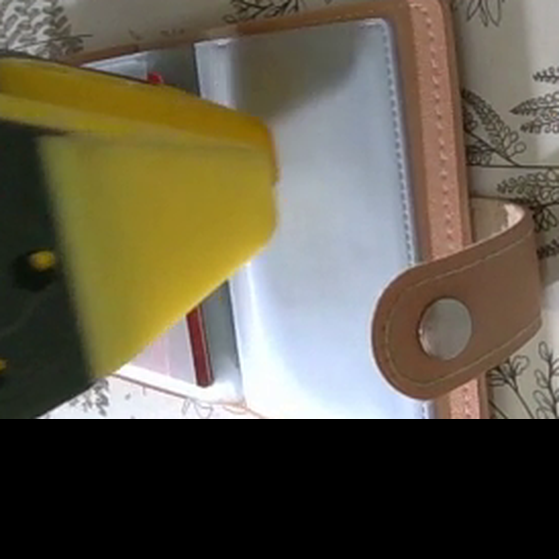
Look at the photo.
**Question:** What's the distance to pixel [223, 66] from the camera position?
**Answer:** About 7.4 inches

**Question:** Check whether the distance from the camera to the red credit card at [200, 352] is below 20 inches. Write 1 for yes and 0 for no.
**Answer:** 1

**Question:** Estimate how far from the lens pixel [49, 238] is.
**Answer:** About 4.3 inches

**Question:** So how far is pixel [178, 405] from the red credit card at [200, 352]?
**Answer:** About 1.8 inches

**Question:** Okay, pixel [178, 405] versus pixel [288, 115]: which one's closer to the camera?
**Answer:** Pixel [288, 115]

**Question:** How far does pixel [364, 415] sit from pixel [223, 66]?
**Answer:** About 3.4 inches

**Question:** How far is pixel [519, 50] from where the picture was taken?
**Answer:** About 5.7 inches

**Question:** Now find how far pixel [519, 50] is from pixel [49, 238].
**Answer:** About 3.6 inches

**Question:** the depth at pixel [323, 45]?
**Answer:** About 6.6 inches

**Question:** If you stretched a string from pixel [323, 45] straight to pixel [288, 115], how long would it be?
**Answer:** About 0.7 inches

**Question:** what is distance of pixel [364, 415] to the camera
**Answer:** About 7.1 inches

